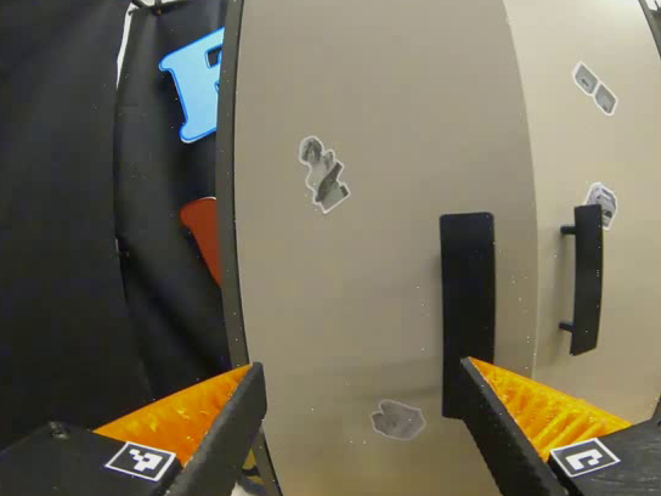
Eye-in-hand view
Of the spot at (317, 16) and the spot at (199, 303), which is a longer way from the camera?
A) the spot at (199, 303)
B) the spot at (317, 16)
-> A)
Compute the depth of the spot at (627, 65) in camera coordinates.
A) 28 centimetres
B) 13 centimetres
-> A)
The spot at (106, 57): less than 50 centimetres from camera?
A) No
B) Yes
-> A)
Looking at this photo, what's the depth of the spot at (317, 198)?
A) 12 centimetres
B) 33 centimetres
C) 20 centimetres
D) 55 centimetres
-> B)
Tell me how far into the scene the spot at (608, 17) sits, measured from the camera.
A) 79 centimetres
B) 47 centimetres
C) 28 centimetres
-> C)
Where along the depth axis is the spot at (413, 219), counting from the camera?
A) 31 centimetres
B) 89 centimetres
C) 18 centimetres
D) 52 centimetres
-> A)
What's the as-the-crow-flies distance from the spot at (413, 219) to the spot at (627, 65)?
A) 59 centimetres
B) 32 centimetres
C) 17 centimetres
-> B)
